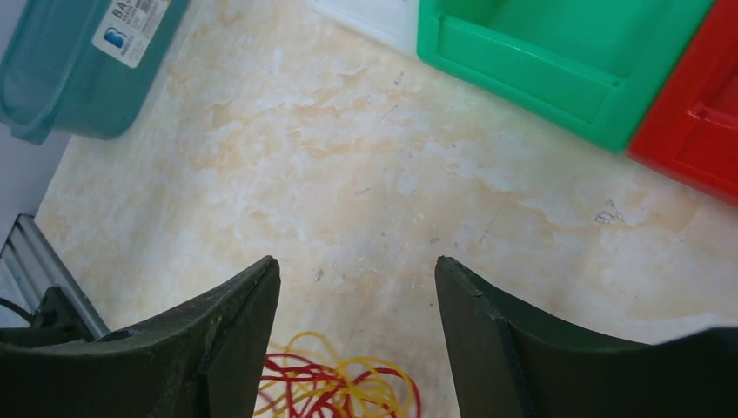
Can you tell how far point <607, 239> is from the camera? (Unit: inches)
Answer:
6.9
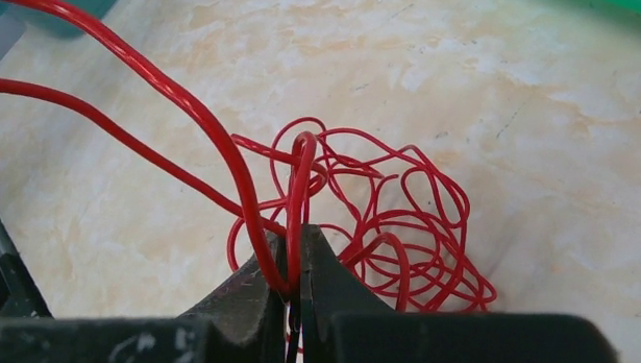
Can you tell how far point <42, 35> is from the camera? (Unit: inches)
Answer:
20.8
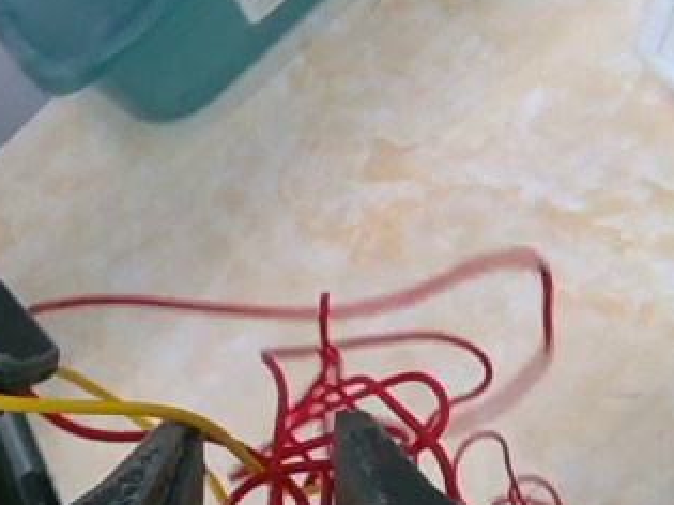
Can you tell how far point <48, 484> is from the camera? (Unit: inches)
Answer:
18.9
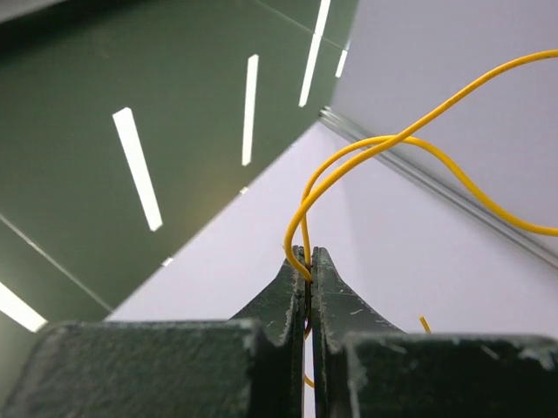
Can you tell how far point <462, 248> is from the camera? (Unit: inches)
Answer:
32.1
